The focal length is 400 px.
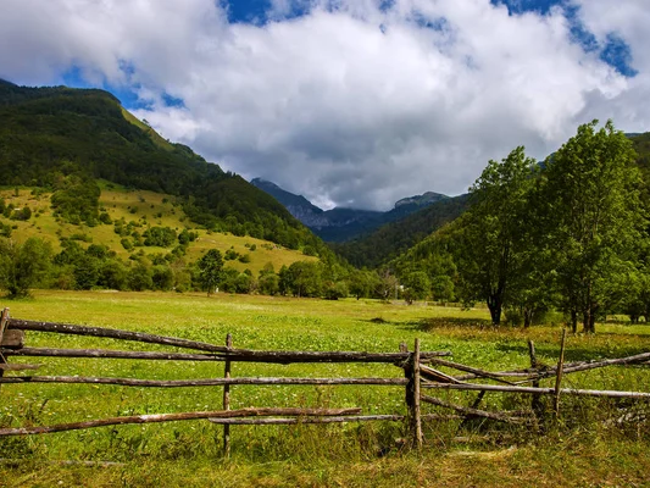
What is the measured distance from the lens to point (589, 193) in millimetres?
34142

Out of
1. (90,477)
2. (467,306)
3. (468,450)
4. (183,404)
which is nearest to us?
(90,477)

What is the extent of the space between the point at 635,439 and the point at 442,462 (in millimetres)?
5265

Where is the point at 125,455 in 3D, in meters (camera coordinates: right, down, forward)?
(-3.73, 3.96, 7.61)

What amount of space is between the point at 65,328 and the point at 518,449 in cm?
964

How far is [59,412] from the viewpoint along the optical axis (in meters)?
11.5

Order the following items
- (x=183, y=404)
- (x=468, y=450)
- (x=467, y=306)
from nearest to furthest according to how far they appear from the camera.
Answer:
(x=468, y=450), (x=183, y=404), (x=467, y=306)

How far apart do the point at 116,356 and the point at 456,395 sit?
9.49 metres

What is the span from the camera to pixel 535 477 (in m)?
7.38

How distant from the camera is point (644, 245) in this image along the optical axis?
33265mm

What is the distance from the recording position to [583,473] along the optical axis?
24.7 feet

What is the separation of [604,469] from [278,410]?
21.5 ft

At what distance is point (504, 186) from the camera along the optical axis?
4056 cm

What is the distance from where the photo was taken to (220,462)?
7.76 meters

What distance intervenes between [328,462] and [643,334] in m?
40.8

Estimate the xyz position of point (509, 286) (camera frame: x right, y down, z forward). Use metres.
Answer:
(18.37, 4.20, 39.34)

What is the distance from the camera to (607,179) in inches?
1316

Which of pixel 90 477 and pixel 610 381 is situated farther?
pixel 610 381

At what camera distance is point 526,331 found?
35.4 m

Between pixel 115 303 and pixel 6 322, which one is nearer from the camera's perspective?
pixel 6 322

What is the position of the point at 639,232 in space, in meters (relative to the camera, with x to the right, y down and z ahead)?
(28.17, -1.02, 34.99)

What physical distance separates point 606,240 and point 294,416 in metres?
34.3

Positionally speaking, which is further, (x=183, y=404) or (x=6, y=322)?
(x=183, y=404)
